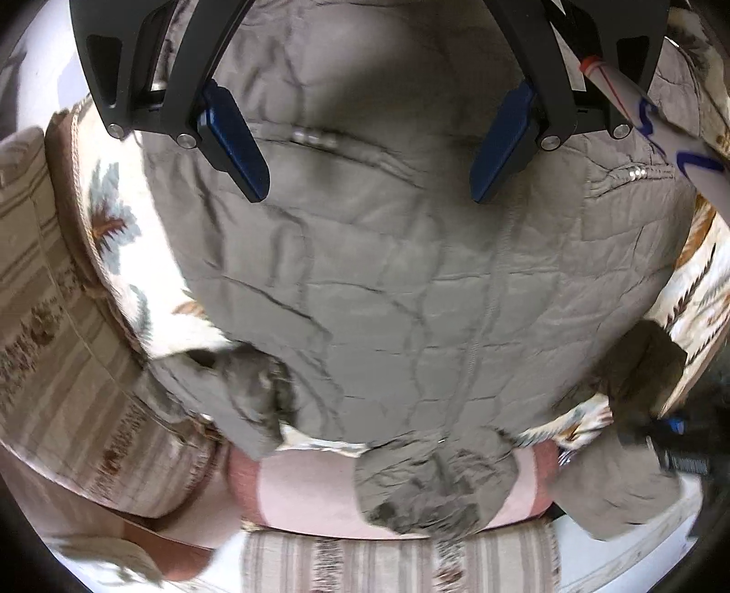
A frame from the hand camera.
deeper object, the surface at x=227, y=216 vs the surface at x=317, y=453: the surface at x=317, y=453
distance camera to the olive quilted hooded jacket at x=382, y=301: 0.219m
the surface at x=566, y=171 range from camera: 0.146m
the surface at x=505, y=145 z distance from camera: 0.073m
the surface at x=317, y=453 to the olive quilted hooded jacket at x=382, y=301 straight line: 0.506m
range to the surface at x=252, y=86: 0.135m
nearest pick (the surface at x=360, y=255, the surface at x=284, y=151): the surface at x=284, y=151
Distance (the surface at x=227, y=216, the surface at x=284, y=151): 0.067m
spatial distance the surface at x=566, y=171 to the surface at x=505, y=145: 0.121m
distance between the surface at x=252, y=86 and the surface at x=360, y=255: 0.137m
